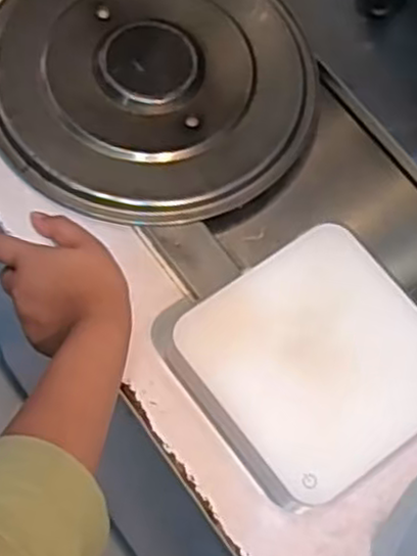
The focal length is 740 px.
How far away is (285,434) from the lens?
473mm

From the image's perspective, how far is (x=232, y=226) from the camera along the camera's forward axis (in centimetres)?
59.2

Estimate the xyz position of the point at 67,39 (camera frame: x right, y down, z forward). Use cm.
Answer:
(-11.5, -19.1, 61.9)

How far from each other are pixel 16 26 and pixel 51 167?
141 mm

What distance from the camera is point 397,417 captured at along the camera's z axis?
49.0cm

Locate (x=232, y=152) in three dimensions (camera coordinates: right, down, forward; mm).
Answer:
(18, -97, 602)

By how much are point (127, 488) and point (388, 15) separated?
811 millimetres

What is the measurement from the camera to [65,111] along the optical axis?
0.584 meters

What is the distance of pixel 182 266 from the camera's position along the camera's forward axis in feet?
1.843

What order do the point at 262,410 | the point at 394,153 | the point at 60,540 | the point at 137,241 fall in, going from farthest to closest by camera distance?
the point at 394,153
the point at 137,241
the point at 262,410
the point at 60,540

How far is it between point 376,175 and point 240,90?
0.129 meters

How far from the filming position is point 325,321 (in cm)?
50.7

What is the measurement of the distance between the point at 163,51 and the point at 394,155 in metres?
0.203

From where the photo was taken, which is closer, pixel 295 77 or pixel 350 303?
pixel 350 303

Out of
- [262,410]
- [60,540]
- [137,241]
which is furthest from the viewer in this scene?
[137,241]

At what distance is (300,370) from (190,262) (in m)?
0.127

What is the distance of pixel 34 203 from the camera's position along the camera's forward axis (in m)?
0.562

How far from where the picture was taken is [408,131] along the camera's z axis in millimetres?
638

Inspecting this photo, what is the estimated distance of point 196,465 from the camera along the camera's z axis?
0.502 meters

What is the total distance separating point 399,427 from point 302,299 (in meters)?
0.105

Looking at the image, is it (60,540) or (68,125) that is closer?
(60,540)

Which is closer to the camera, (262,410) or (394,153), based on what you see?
(262,410)

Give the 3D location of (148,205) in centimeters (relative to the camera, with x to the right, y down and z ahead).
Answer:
(-4.6, -5.4, 57.1)
